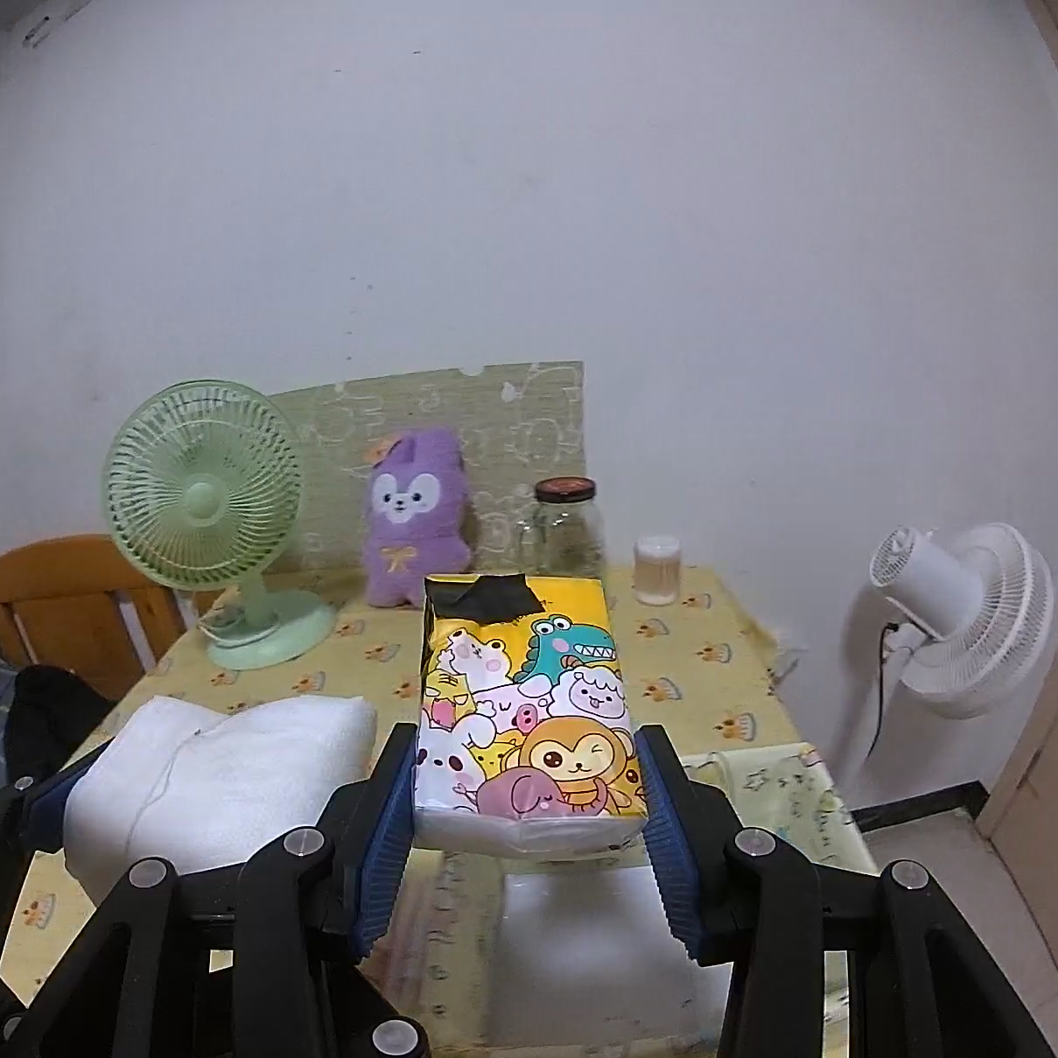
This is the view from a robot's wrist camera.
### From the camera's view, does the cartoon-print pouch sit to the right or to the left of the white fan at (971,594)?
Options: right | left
left

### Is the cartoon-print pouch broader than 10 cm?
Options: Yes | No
No

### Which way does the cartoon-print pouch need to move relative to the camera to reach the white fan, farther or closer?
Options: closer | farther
farther

